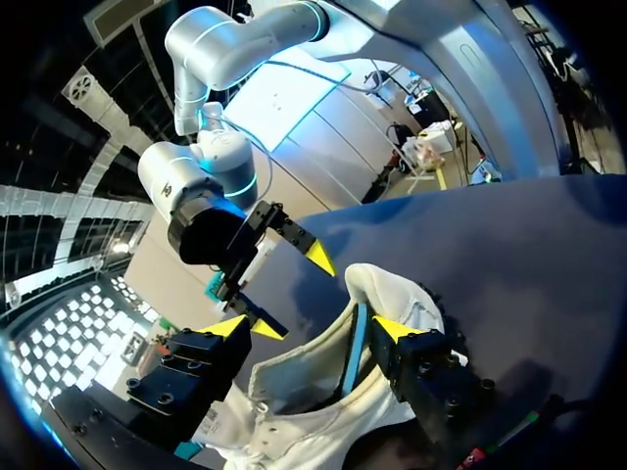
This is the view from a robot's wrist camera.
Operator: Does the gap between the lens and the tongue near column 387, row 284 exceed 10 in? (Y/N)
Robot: N
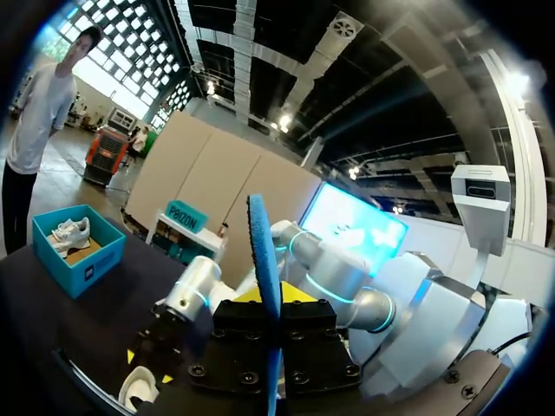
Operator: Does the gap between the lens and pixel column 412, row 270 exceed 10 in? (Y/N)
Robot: Y
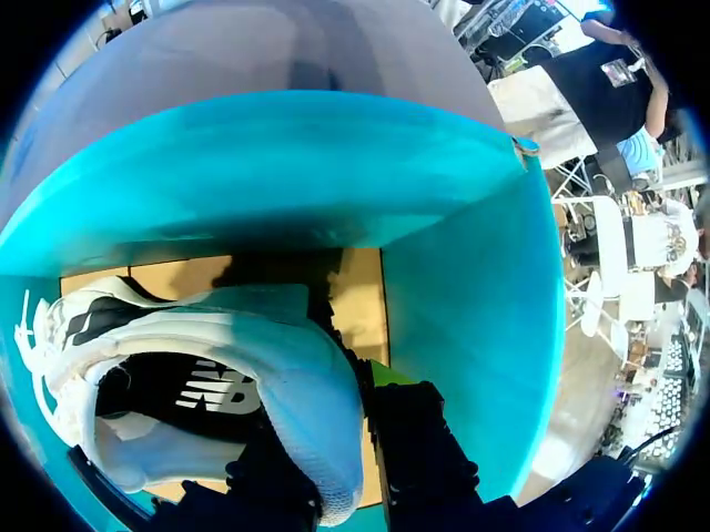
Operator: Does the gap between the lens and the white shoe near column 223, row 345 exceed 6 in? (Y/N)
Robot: N
